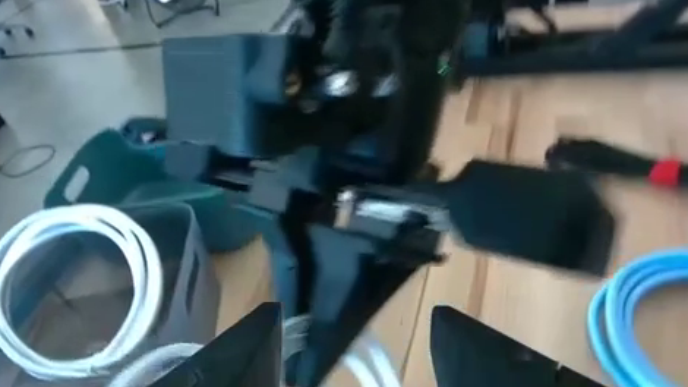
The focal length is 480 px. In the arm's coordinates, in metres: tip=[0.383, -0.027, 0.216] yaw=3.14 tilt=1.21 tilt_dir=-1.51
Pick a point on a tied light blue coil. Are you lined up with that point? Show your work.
Tied light blue coil: pixel (675, 266)
Where the gripper would land if it went straight down: below the picture
Gap right in the picture: about 0.205 m
Gap up in the picture: about 0.155 m
Picture right, in the arm's axes = (cos(yaw), sin(yaw)) = (cos(3.14), sin(3.14)) = (-1.000, 0.002)
Picture up, in the arm's axes = (-sin(yaw), cos(yaw)) = (-0.002, -1.000)
Move = gap right * picture right + gap up * picture up = 0.205 * (-1.000, 0.002) + 0.155 * (-0.002, -1.000) = (-0.205, -0.155) m
New position = tip + move = (0.383, -0.027) + (-0.205, -0.155) = (0.178, -0.182) m
Length of the move = sqrt((-0.205)^2 + (-0.155)^2) = 0.257 m
Lined up (within 0.02 m)? 0.257 >= 0.02, so no
